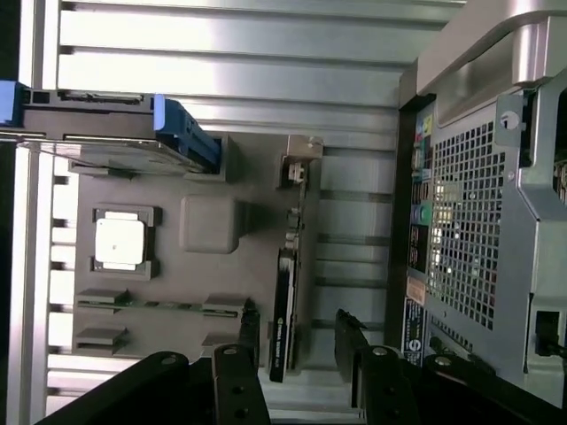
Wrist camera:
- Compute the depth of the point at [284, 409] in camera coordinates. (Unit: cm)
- 32.4cm from the camera.
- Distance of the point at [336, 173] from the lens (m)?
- About 0.320m from the camera.
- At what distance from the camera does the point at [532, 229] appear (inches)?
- The point at [532, 229] sits about 6.0in away.
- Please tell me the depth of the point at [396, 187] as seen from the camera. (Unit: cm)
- Approximately 30.2cm.
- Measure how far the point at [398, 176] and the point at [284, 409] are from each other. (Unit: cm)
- roughly 23.8cm
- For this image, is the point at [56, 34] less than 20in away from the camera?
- Yep.
